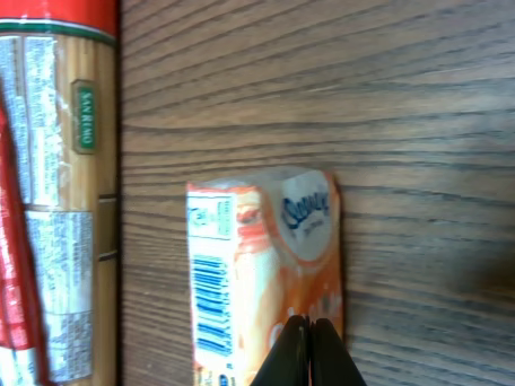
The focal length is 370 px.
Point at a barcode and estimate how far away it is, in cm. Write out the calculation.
Location: (209, 270)
Opposite edges: (209, 257), (214, 354)
Size in pixels = √((214 − 209)² + (354 − 257)²) = 97 px
True size ≈ 2.5 cm
Distance = focal length × true size ÷ size in pixels = 370 × 2.5 ÷ 97 = 9.5 cm
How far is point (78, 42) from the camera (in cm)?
16.4
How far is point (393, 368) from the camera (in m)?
0.128
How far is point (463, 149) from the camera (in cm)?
11.4
